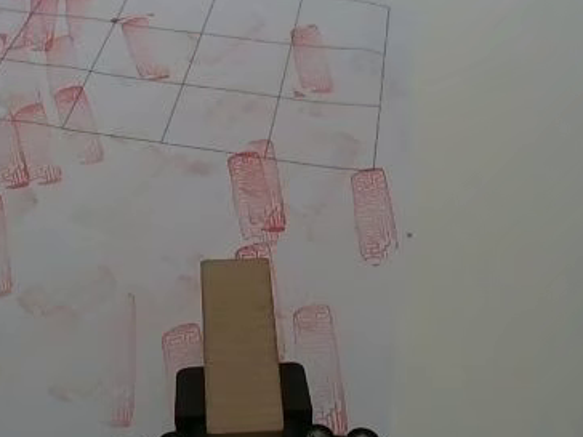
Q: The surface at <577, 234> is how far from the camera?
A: About 197 millimeters.
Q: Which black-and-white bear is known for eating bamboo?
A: The giant panda
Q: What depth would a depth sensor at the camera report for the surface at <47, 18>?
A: About 237 millimeters.
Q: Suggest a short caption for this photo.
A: Robot gripper stamping red prints
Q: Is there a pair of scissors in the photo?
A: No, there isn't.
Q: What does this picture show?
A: A black gripper holds a tan rectangular block over white paper marked with red stamped prints and a hand-drawn grid.
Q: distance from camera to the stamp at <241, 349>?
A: About 161 millimeters.
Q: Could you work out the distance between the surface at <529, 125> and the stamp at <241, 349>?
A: About 125 millimeters.
